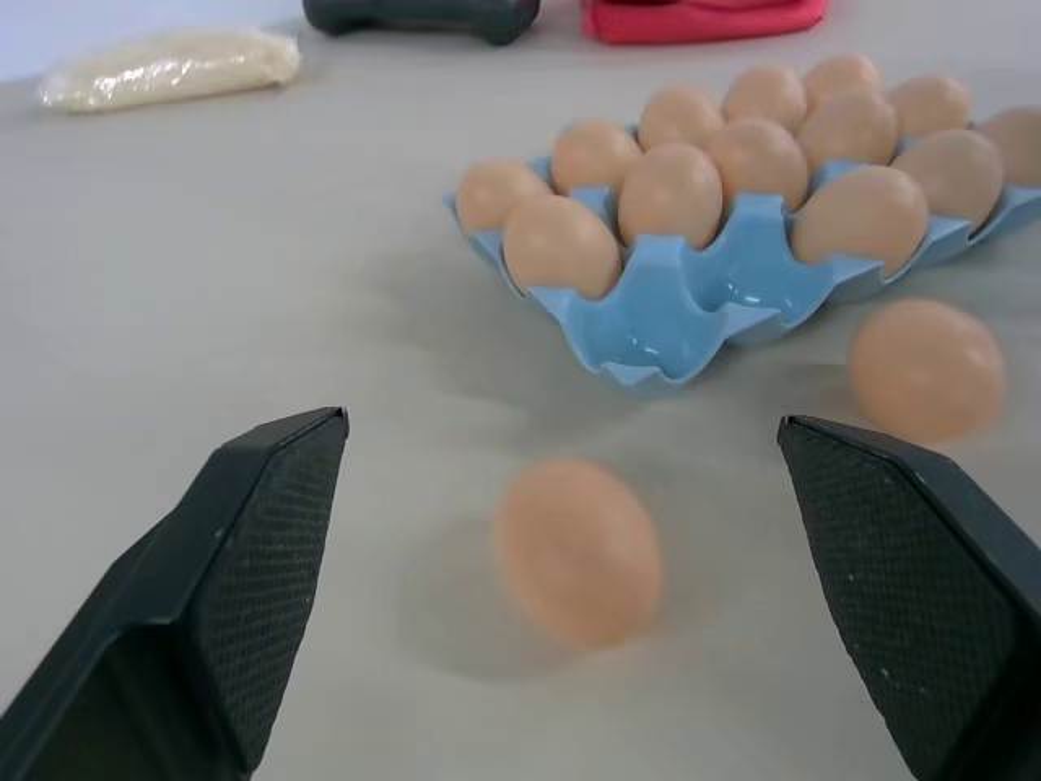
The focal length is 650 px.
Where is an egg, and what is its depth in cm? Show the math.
Location: (576, 537)
Edge pixels: (548, 462), (610, 647)
Size in the image = √((610 − 548)² + (647 − 462)²) = 195 px
Real size ≈ 4.2 cm
Distance = focal length × real size ÷ size in the image = 650 × 4.2 ÷ 195 = 14.0 cm
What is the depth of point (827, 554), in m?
0.09
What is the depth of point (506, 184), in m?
0.24
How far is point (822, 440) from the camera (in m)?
0.09
